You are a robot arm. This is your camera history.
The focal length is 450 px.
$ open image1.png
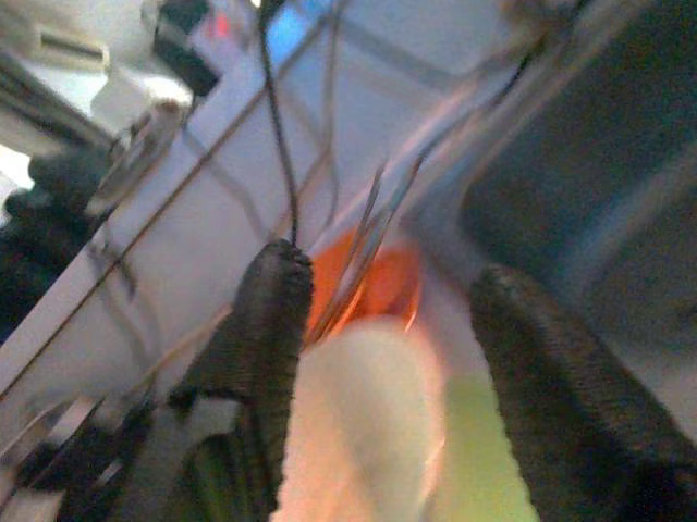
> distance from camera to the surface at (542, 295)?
86 mm
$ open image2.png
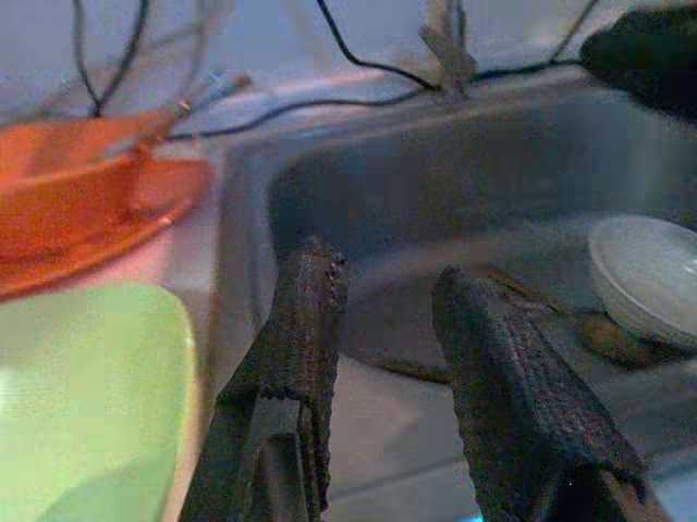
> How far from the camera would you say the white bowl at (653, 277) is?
428 mm
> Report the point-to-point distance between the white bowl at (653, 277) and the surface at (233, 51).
489 mm
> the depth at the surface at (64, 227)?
285 mm
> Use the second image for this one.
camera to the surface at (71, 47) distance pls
423 mm
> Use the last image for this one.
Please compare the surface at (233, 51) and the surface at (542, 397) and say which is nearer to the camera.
the surface at (542, 397)
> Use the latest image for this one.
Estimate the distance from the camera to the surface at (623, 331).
411 mm
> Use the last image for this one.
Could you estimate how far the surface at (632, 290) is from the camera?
399 mm
